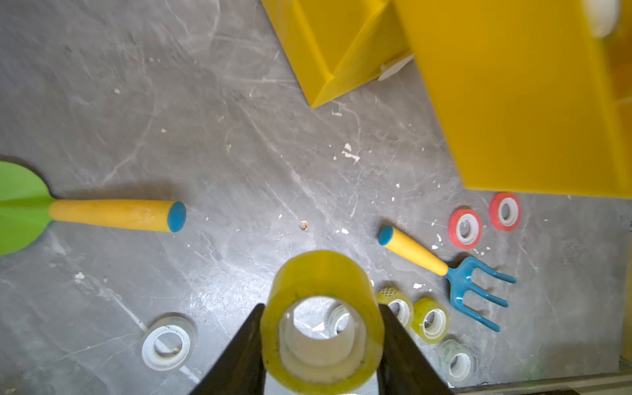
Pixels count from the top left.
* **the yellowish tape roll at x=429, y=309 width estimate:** 0.05 metres
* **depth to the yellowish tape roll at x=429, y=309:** 0.28 metres
